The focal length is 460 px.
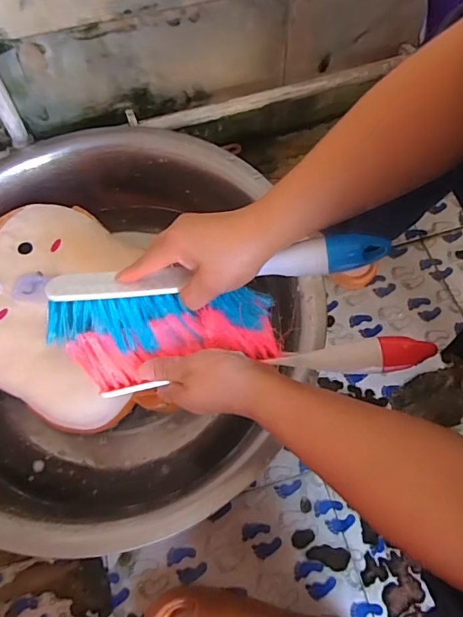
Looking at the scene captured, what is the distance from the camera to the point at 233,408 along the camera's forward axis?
367 millimetres

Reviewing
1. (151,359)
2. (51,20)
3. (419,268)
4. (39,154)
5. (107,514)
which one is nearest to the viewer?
(151,359)

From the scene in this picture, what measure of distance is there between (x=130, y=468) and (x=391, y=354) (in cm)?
38.4

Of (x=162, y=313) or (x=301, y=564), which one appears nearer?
(x=162, y=313)

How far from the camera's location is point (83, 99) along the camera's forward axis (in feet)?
2.388

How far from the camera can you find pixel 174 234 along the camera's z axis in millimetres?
364

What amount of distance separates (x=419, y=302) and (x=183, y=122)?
490mm

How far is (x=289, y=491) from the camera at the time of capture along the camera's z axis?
62.1 centimetres

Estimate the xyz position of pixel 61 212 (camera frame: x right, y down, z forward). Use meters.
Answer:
(-0.250, -0.141, 0.675)

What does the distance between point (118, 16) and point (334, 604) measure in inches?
32.40

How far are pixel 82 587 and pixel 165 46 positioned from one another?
0.765 meters

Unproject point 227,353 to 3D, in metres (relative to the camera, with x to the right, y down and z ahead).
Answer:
(-0.003, 0.036, 0.370)

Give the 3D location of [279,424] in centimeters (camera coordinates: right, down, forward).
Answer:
(3.4, 8.2, 32.6)

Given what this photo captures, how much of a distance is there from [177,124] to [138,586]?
2.251 feet

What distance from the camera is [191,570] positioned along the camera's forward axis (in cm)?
58.6

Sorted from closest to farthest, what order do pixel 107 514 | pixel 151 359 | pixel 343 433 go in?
pixel 343 433, pixel 151 359, pixel 107 514

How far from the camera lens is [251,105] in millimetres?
772

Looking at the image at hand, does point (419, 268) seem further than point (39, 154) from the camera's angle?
Yes

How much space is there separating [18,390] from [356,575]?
0.482 metres

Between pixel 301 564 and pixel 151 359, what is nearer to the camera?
pixel 151 359

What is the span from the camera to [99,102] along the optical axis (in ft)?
2.427

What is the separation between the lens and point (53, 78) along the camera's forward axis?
0.684m

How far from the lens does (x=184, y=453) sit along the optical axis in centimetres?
62.2
